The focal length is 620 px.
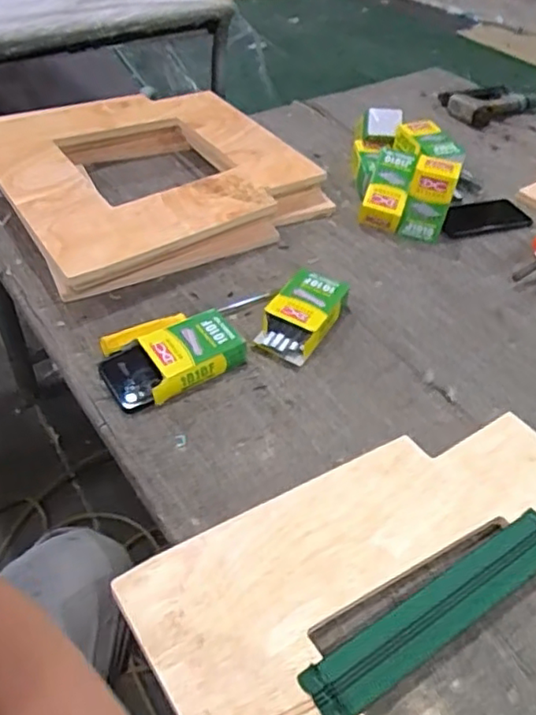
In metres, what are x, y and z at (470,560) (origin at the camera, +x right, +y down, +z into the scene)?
(0.187, 0.188, 0.603)

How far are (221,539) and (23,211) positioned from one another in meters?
0.564

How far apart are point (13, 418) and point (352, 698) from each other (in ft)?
3.382

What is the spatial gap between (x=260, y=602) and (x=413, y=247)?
617 millimetres

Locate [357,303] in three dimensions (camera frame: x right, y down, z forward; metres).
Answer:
(0.125, -0.077, 0.882)

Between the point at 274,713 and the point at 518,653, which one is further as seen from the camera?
the point at 518,653

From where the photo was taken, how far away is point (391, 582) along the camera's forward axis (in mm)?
583

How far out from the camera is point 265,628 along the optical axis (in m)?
0.535

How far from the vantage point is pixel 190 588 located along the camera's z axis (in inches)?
21.63

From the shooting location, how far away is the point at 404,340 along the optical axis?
2.666 feet

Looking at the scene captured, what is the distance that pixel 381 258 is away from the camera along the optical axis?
94.8 centimetres

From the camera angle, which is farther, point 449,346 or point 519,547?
point 449,346

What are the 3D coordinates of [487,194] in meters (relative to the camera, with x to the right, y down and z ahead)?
(0.382, -0.286, 1.094)

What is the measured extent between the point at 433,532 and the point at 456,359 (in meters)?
0.259

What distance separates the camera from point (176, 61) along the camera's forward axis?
5.603 ft

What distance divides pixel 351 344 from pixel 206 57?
1.246 meters

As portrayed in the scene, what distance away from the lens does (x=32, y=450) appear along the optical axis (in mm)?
1272

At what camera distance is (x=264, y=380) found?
0.749 metres

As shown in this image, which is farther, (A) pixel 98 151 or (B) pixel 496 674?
(A) pixel 98 151

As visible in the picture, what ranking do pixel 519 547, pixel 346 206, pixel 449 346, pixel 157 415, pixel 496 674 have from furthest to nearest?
pixel 346 206
pixel 449 346
pixel 157 415
pixel 519 547
pixel 496 674

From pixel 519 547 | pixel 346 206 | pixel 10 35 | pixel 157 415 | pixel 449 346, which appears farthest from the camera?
pixel 10 35

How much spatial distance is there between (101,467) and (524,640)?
89.9 centimetres

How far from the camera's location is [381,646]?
53.4cm
